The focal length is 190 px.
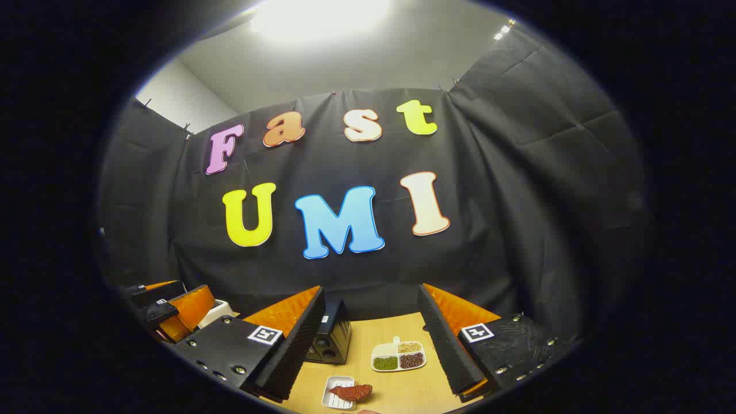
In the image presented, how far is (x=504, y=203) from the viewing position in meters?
0.663

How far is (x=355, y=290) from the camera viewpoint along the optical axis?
0.691 meters

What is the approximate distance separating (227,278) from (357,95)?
130.6cm

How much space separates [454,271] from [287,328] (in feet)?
2.561

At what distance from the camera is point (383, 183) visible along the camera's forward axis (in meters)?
0.772

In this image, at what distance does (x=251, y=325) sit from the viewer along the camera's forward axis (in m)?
0.063

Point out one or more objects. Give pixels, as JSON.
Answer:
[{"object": "small white tray", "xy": [331, 401]}, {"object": "wooden table", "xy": [402, 384]}, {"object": "divided dish", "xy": [398, 355]}]

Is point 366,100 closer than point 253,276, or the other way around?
point 253,276

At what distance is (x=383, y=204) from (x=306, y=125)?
0.584 meters

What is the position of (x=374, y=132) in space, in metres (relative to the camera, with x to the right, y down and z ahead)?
(0.026, -0.425, 0.806)

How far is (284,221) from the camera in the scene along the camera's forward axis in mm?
733

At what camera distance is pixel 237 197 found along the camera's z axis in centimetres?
71.7

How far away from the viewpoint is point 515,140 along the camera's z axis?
53.5 centimetres

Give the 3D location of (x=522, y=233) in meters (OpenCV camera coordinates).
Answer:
(0.657, 0.110, 0.582)

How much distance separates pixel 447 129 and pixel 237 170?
3.627 ft

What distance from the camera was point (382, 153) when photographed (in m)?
0.794

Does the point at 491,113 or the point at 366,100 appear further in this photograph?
the point at 366,100
